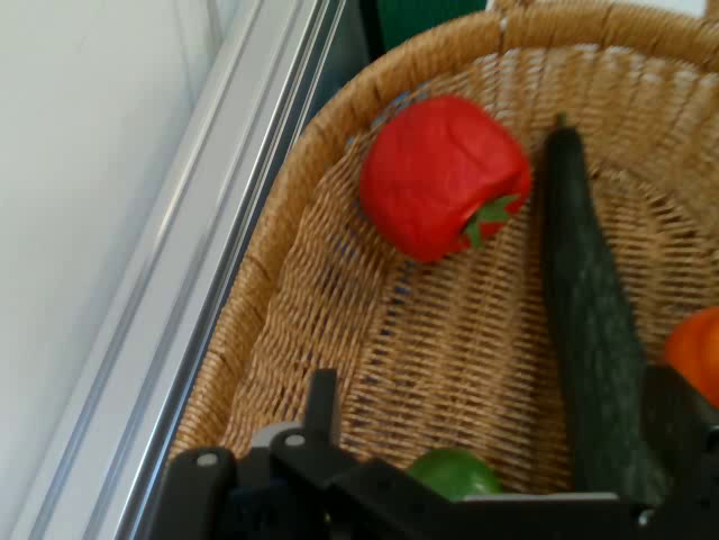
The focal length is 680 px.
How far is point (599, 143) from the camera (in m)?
0.351
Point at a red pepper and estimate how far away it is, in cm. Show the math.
Position in the image: (445, 174)
Opposite edges: (383, 235), (496, 123)
Apparent size = sqrt((496 - 383)^2 + (235 - 123)^2) = 159 px
Physical size ≈ 7.1 cm
Distance from the camera = focal length * physical size / apparent size = 680 * 7.1 / 159 = 30.4 cm
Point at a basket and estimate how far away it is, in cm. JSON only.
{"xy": [438, 348], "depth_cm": 33.0}
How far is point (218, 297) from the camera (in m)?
0.389
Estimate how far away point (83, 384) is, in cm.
37.5
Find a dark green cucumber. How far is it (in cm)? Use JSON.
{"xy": [600, 354], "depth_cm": 27.8}
